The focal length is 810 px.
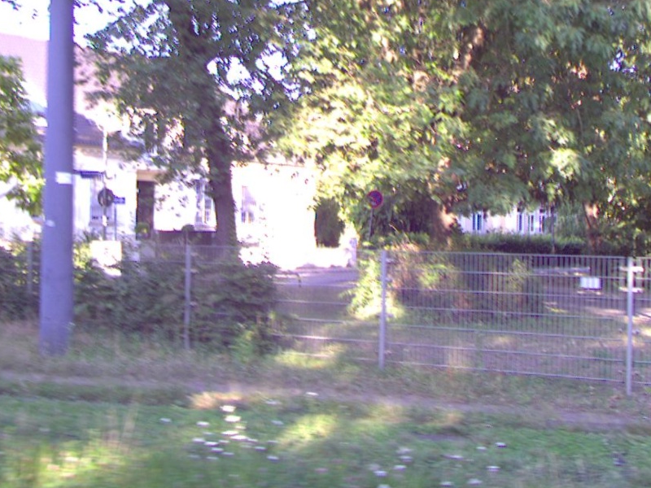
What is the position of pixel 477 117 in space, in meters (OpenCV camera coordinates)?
(2.44, -1.98, 13.24)

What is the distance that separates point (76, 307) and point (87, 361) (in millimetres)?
2036

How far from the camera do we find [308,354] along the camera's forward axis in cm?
955

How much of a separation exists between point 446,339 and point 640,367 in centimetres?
282

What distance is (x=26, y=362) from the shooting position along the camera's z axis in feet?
28.9

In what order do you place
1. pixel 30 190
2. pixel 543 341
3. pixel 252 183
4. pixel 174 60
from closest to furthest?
pixel 174 60, pixel 543 341, pixel 30 190, pixel 252 183

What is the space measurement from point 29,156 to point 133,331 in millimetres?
13215

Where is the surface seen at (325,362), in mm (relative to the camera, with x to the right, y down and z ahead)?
(-13, 1294, 9191)

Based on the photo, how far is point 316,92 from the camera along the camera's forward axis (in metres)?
11.0

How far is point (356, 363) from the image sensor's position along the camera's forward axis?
8.75 m

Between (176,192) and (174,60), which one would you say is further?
(176,192)

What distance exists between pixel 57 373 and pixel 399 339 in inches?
179

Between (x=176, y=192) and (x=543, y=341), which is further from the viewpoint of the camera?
(x=176, y=192)

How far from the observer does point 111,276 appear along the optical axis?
35.0 feet

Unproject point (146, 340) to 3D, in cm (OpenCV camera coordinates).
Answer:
(-222, 115, 991)

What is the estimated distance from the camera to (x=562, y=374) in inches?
341

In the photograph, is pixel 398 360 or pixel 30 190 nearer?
pixel 398 360

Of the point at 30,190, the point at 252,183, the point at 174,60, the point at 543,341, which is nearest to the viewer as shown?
the point at 174,60

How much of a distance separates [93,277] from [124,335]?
5.64ft

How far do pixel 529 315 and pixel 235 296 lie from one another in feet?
18.6

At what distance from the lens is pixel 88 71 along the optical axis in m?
9.85

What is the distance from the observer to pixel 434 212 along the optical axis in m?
15.6

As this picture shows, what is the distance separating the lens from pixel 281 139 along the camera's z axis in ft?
34.3
